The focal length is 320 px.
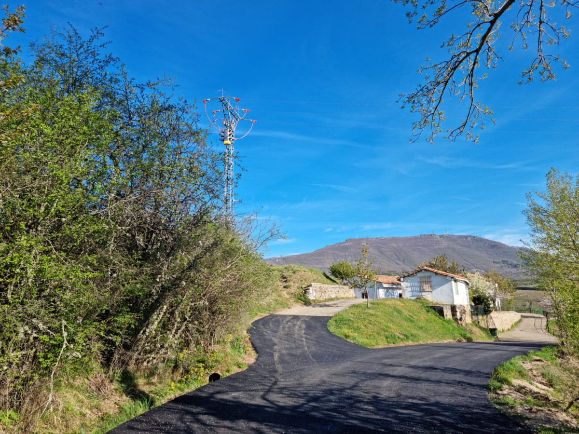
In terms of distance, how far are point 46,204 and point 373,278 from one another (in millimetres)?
23750

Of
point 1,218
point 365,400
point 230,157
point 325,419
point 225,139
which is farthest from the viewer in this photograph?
point 225,139

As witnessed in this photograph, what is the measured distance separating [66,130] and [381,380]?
9292 mm

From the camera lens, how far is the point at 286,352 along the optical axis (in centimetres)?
1234

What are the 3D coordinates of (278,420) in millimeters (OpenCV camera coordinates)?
(-195, 3650, 5781)

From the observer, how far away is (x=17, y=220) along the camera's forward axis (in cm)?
489

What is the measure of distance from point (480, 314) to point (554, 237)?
18.3m

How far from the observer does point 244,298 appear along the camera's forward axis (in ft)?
33.0

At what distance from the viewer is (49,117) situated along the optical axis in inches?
229

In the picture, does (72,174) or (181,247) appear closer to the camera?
(72,174)

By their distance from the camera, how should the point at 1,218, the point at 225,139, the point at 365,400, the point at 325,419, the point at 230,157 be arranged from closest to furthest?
the point at 1,218 < the point at 325,419 < the point at 365,400 < the point at 230,157 < the point at 225,139

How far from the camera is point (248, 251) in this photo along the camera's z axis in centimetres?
1024

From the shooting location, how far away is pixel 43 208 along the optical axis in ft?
16.2

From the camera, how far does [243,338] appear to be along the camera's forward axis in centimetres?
1282

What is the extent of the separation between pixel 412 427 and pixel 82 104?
8.34 metres

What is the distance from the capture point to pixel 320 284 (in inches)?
1193

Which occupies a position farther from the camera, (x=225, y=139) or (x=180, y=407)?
(x=225, y=139)

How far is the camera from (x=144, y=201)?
7344 millimetres

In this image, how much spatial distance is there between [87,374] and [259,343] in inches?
290

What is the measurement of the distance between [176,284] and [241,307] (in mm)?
2961

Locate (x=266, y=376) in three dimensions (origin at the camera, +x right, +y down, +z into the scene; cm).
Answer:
(-64, 449, 904)

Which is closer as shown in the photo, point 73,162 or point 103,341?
point 73,162

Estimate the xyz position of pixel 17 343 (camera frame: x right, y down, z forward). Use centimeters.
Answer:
(-414, 193, 491)
